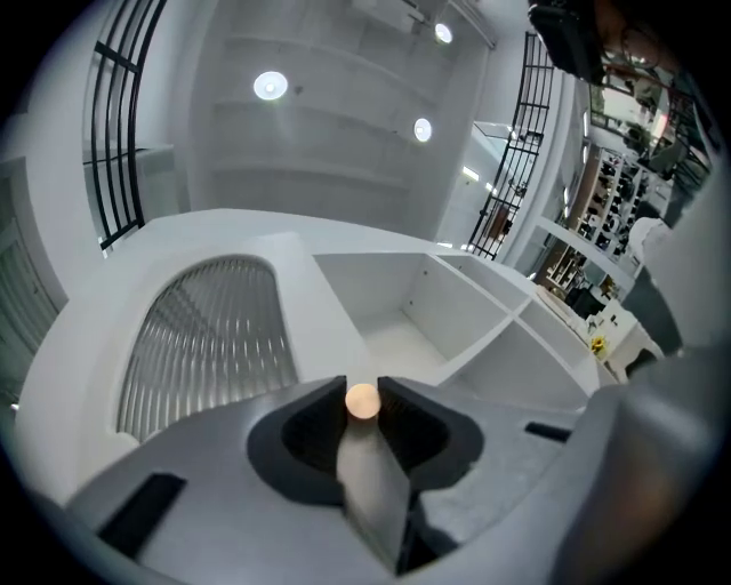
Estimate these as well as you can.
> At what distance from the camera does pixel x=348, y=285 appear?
Its depth is about 45.0 cm.
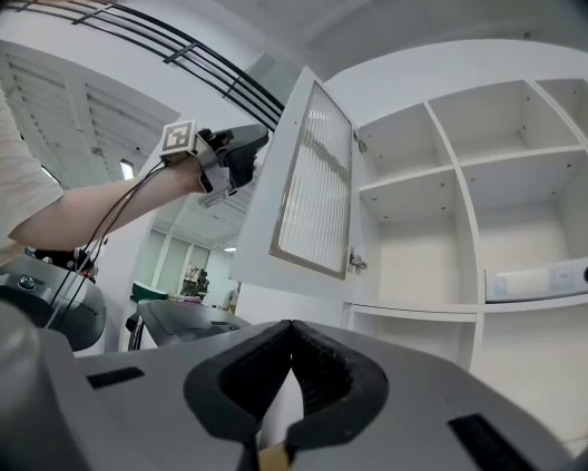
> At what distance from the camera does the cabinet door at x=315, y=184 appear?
Its depth is about 33.5 cm.
